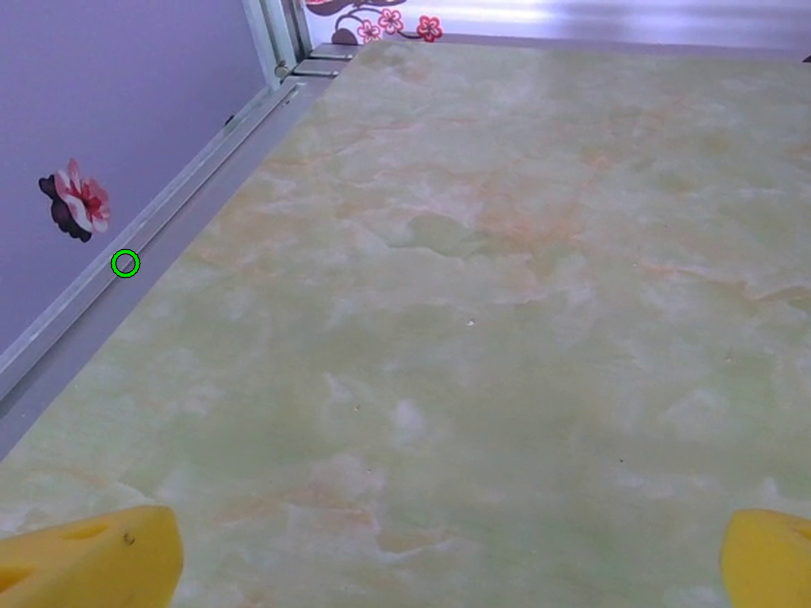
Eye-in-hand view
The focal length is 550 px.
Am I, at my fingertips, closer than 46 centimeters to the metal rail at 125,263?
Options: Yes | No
Yes
